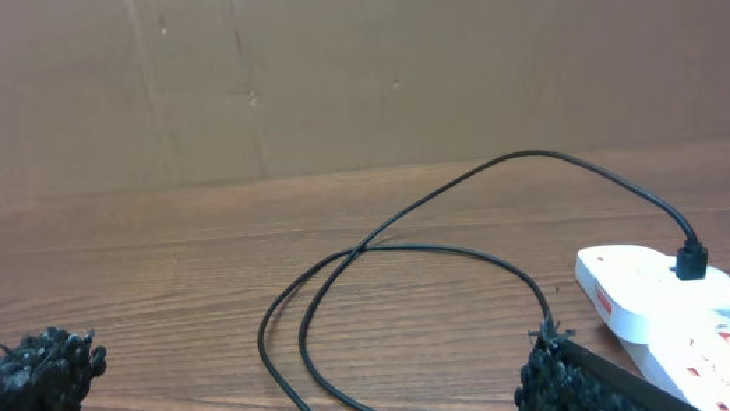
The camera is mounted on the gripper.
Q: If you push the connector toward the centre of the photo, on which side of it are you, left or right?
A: right
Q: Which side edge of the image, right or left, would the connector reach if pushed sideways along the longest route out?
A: left
